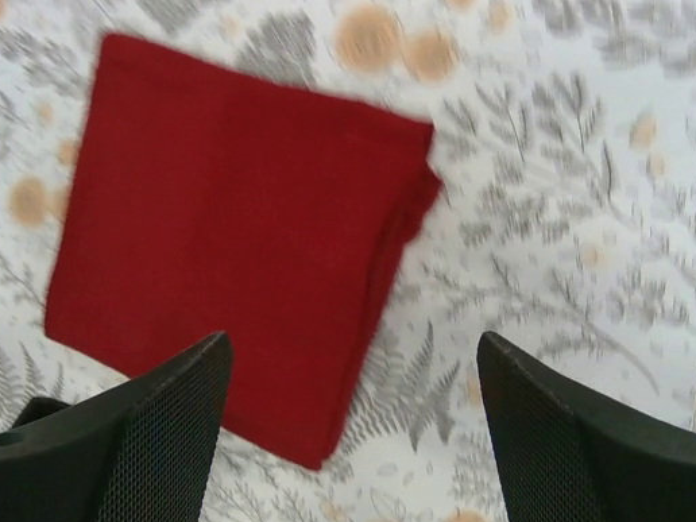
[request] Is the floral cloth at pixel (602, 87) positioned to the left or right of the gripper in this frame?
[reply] Right
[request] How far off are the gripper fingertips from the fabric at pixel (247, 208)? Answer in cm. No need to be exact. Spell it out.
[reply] Twenty-one centimetres
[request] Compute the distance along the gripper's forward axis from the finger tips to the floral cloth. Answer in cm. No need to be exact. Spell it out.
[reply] Seventeen centimetres
